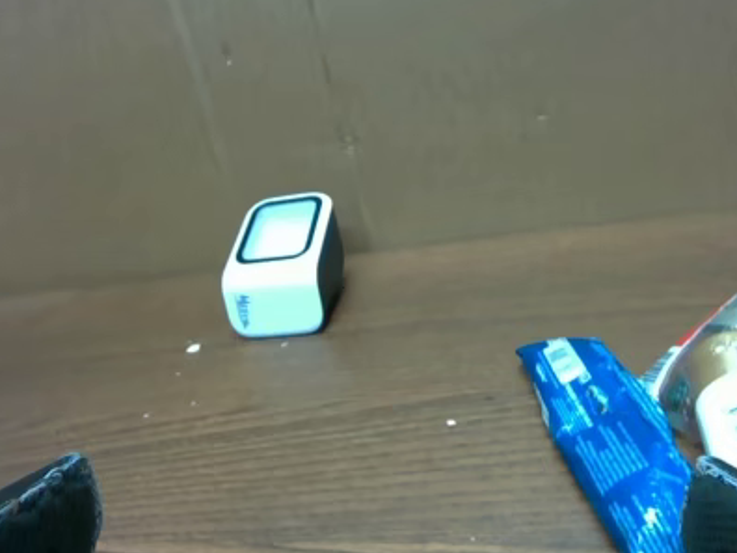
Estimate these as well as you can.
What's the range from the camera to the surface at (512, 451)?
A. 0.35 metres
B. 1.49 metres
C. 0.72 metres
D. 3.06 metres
A
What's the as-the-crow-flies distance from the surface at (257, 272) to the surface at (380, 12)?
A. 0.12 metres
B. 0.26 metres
B
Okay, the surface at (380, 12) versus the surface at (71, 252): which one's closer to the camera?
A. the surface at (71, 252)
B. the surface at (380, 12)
B
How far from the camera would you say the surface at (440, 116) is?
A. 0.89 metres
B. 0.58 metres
B
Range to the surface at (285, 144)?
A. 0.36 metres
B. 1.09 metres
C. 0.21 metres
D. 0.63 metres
D
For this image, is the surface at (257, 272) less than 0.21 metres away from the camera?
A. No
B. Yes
A
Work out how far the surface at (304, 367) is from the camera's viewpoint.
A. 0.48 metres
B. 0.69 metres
A
